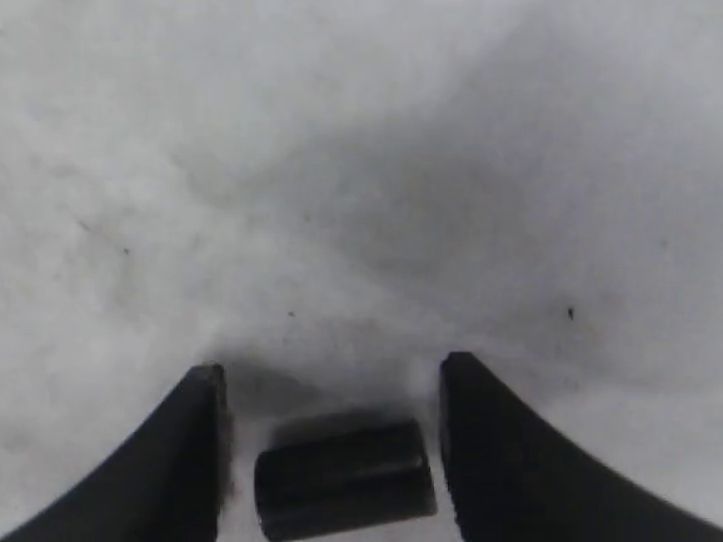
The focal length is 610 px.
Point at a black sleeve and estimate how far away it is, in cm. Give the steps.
Location: (344, 481)
Edge pixels: (255, 494), (427, 461)
Size in the image = sqrt((427 - 255)^2 + (494 - 461)^2) = 175 px
Physical size ≈ 3.5 cm
Distance from the camera = focal length * physical size / size in the image = 610 * 3.5 / 175 = 12.2 cm
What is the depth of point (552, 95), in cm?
9.2
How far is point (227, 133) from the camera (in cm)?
9.4
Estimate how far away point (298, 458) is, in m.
0.127
